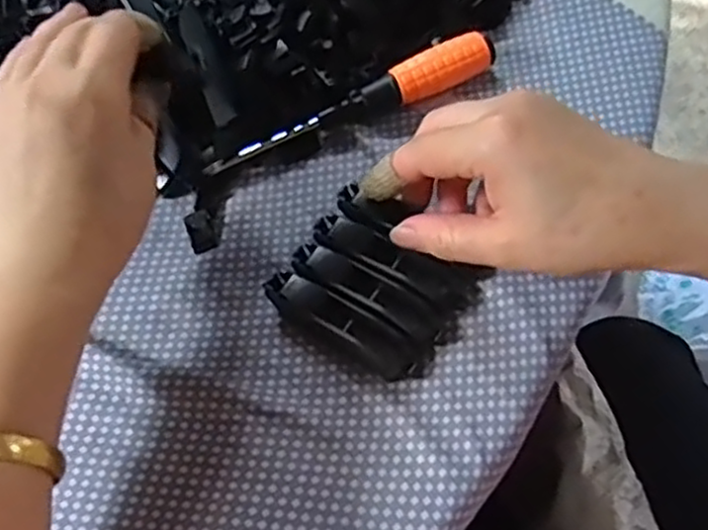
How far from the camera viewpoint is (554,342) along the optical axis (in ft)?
1.065

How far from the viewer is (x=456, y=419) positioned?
311 mm

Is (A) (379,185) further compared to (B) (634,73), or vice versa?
(B) (634,73)

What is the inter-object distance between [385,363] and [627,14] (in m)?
0.240

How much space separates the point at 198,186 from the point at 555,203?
177mm

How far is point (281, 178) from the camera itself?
1.208ft

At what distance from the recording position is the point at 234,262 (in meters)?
0.348

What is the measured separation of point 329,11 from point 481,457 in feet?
0.759

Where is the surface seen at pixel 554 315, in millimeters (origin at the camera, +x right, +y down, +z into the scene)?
(90, 23, 329)

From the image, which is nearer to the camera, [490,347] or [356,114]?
[490,347]

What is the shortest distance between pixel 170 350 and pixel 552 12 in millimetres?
273

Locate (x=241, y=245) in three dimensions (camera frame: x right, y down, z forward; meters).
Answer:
(-0.054, -0.009, 0.352)

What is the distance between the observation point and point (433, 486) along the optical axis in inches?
11.78

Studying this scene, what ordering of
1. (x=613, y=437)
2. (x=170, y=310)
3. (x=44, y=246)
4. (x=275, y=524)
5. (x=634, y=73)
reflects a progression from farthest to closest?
(x=613, y=437)
(x=634, y=73)
(x=170, y=310)
(x=275, y=524)
(x=44, y=246)

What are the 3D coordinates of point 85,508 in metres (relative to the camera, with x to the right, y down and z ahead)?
(-0.111, 0.101, 0.304)

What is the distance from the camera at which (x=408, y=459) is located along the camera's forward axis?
30.4cm

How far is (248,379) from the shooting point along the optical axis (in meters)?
0.322

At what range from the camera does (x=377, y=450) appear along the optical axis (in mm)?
307

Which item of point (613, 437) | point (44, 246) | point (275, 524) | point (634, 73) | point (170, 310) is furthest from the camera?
point (613, 437)

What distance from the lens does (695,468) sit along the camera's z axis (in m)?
0.576

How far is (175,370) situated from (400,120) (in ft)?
0.553

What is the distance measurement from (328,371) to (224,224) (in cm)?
9.0

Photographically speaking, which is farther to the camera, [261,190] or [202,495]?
[261,190]
